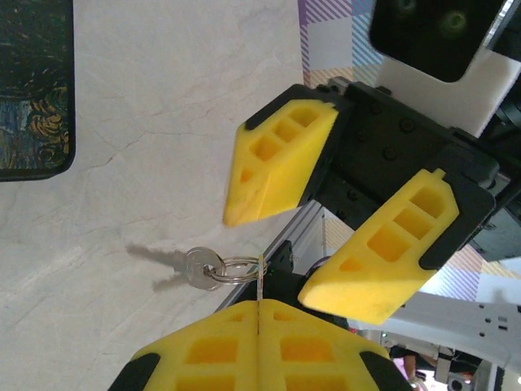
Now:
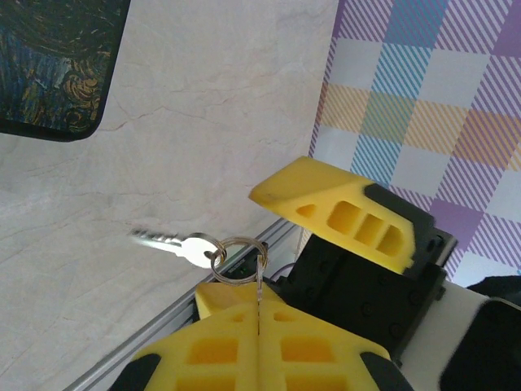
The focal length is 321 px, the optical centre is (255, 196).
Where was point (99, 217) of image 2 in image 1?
[112, 249]
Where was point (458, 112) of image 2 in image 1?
hidden
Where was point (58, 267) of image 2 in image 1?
[84, 306]
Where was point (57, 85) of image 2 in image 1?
[23, 128]
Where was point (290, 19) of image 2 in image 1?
[251, 18]
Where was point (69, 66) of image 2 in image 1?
[30, 108]
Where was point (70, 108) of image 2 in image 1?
[41, 146]
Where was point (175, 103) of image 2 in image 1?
[158, 126]
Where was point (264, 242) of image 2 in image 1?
[286, 240]
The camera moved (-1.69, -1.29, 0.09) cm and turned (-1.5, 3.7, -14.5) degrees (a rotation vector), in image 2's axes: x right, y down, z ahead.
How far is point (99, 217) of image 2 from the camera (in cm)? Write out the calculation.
Same point in image 1: (112, 249)
Lens distortion: small
Without the rotation = (112, 249) rotated by (1.5, -3.7, 14.5) degrees = (79, 201)
Disparity in x = 79 - 99 = -20 px
Pixels from centre = 79 - 255 = -176 px
Depth = (focal length * move right - pixels from centre * move ahead) / disparity = (321 * (-1.69) - (-176) * 0.09) / (-20) = (-542.49 - (-15.84)) / (-20) = -526.65 / (-20) = 26.3 cm
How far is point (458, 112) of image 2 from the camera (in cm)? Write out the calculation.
Same point in image 1: hidden, so can't triangulate
Depth ~ 57.0 cm
